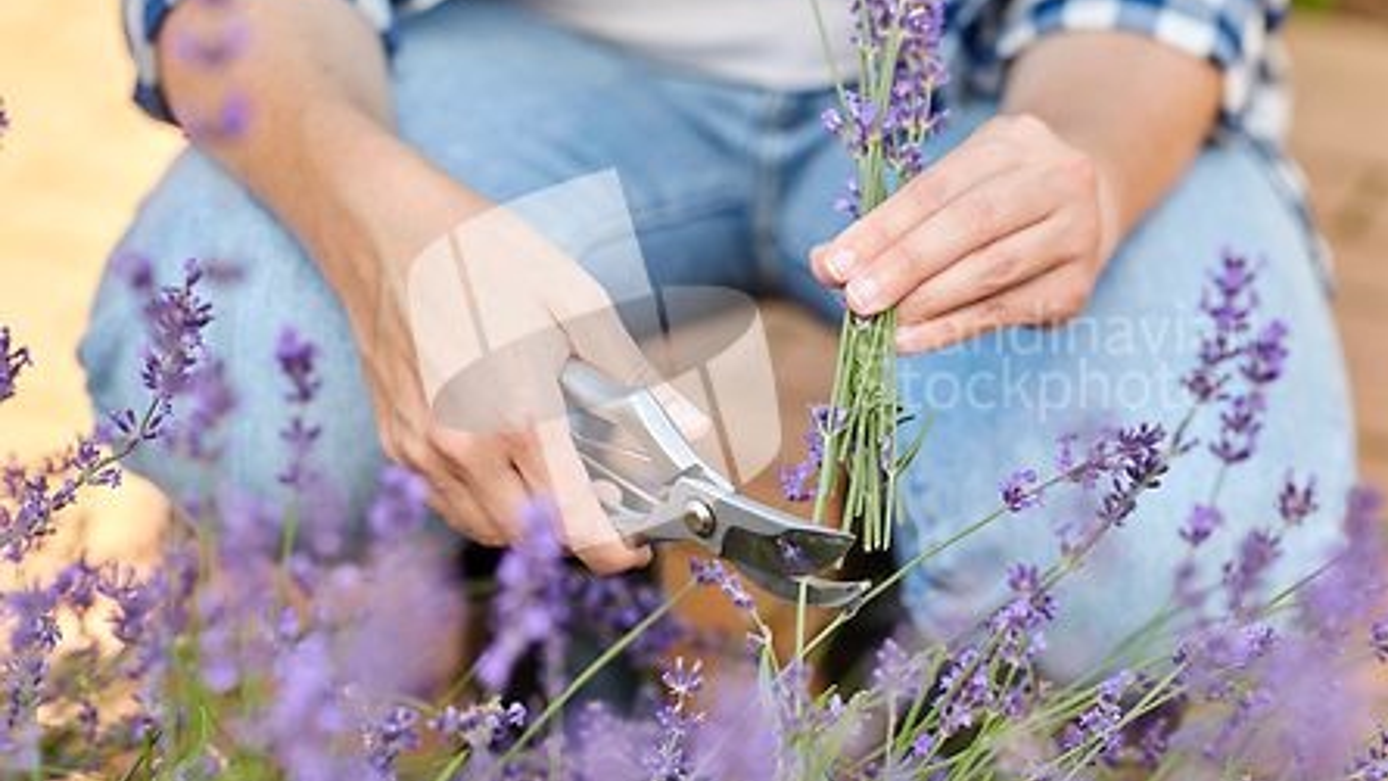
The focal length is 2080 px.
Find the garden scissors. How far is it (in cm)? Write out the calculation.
Position in the image: (704, 502)
Opposite edges: (561, 384), (844, 605)
Size in the image = √((844 − 561)² + (605 − 384)²) = 359 px
True size ≈ 13.0 cm
Depth = focal length × true size ÷ size in the image = 2080 × 13.0 ÷ 359 = 75.3 cm
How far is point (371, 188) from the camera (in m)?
0.867
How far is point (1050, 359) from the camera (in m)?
1.005
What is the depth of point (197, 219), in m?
0.964
